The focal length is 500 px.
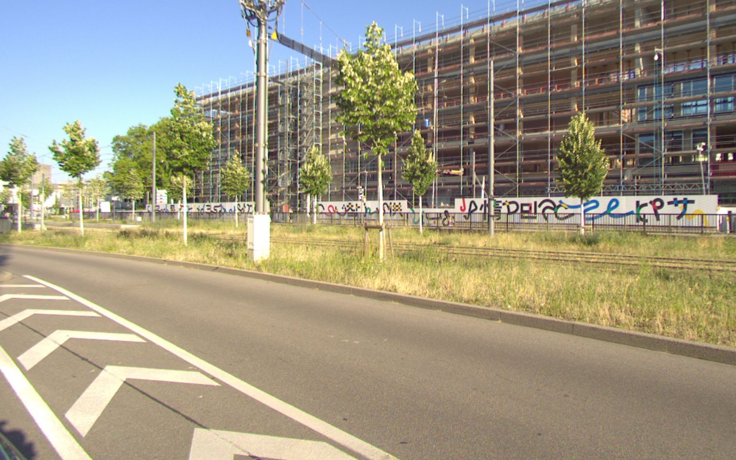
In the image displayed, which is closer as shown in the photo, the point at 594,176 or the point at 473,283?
the point at 473,283

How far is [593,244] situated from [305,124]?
5227 cm

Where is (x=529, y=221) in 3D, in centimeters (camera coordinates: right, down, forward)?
(1306, -68, 3970)

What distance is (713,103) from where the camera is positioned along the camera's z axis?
1443 inches

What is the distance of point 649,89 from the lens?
39.4 m

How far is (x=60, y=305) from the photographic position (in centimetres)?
844

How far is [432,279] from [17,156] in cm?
3346

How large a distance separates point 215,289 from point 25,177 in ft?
98.3

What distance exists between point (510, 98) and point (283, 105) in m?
36.8

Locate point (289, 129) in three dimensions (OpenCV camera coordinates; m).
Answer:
(-11.01, -13.93, 71.23)

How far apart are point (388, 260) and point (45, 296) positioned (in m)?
7.17

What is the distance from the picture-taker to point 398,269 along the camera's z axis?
10.9 m

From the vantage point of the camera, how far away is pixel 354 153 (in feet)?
205

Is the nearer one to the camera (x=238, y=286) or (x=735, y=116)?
(x=238, y=286)

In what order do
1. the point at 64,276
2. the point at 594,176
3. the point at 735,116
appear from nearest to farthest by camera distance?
the point at 64,276 < the point at 594,176 < the point at 735,116

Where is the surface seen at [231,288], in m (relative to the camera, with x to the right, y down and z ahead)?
(-2.58, 1.08, 9.84)

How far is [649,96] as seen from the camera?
3941 cm

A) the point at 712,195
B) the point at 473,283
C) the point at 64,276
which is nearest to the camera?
the point at 473,283

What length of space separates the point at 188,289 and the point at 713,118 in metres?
41.3

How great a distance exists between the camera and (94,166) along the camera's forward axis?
26.8 meters

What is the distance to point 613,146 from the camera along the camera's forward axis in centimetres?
4842

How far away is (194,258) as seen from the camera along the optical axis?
14260 millimetres
